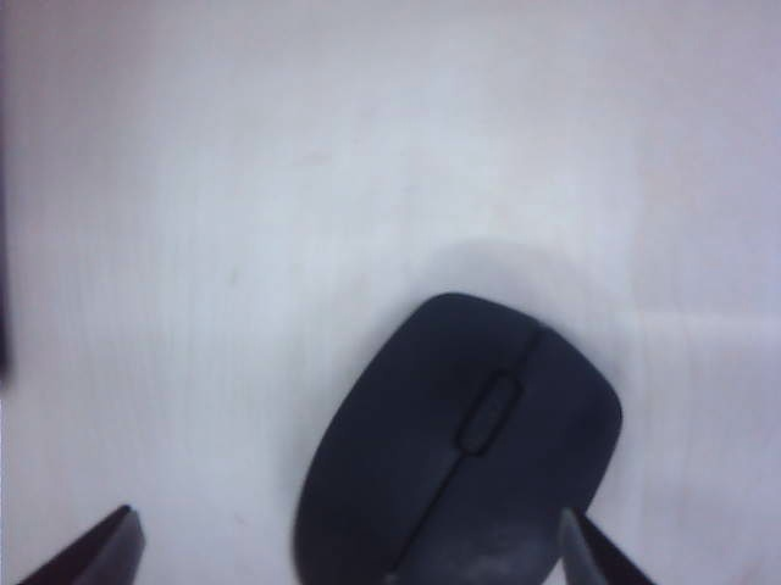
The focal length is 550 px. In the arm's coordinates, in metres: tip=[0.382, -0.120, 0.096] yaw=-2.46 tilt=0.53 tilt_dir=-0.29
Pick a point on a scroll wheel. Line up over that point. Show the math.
Scroll wheel: at (483, 414)
Going straight down, the gripper lands at: (402, 454)
Offset right in the picture ≈ 0.017 m
Offset up in the picture ≈ 0.010 m
Picture right, in the arm's axes = (cos(yaw), sin(yaw)) = (cos(-2.46), sin(-2.46)) = (-0.777, -0.630)
Picture up, in the arm's axes = (-sin(yaw), cos(yaw)) = (0.630, -0.777)
Move = offset right * picture right + offset up * picture up = 0.017 * (-0.777, -0.630) + 0.010 * (0.630, -0.777) = (-0.007, -0.018) m
Goal = tip + move = (0.382, -0.120) + (-0.007, -0.018) = (0.375, -0.138) m
Length of the move = sqrt((-0.007)^2 + (-0.018)^2) = 0.019 m
Already lined up (within 0.02 m)? 0.019 < 0.02, so yes
